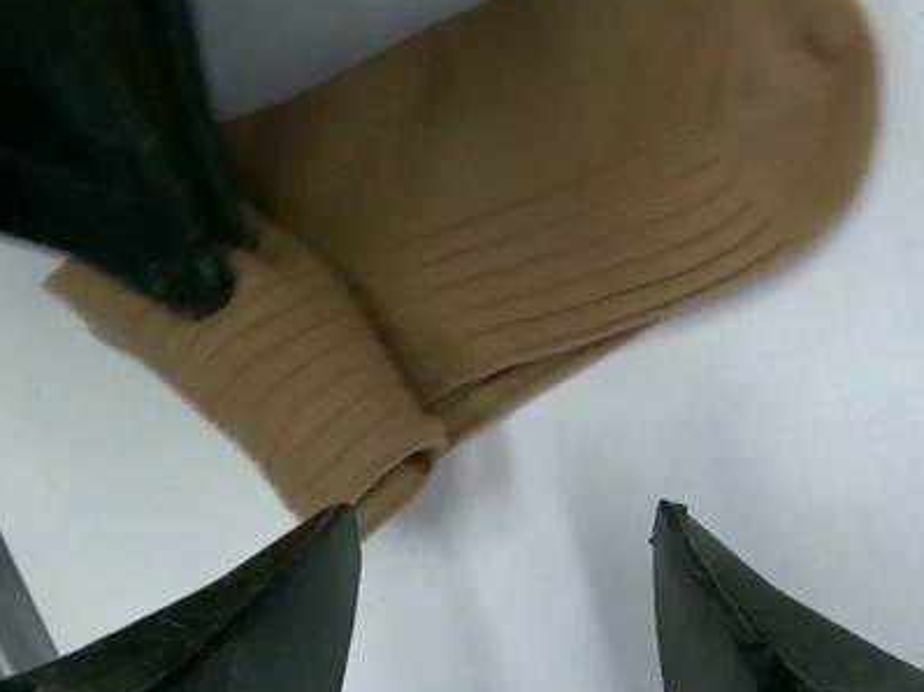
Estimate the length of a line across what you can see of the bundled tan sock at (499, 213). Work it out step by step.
True size ≈ 8.1 cm
Edges: (391, 48), (594, 357)
Size in the image = √((594 − 391)² + (357 − 48)²) = 370 px
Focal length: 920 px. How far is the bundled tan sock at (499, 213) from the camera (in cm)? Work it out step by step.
Depth = focal length × true size ÷ size in the image = 920 × 8.1 ÷ 370 = 20.1 cm
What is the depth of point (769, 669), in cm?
8.3
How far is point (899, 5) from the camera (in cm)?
18.7
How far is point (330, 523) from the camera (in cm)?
13.7
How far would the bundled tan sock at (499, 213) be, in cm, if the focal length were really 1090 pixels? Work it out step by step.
Depth = focal length × true size ÷ size in the image = 1090 × 8.1 ÷ 370 = 23.9 cm
